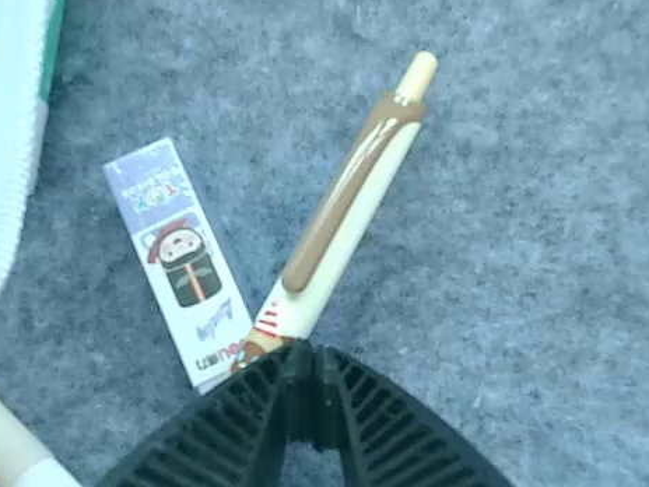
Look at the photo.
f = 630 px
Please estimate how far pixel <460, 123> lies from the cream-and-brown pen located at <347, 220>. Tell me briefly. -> roughly 4.1 centimeters
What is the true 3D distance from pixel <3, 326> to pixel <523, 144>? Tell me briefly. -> ~12.6 centimeters
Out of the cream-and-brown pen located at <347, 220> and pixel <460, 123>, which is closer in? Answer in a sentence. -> Pretty sure it's the cream-and-brown pen located at <347, 220>.
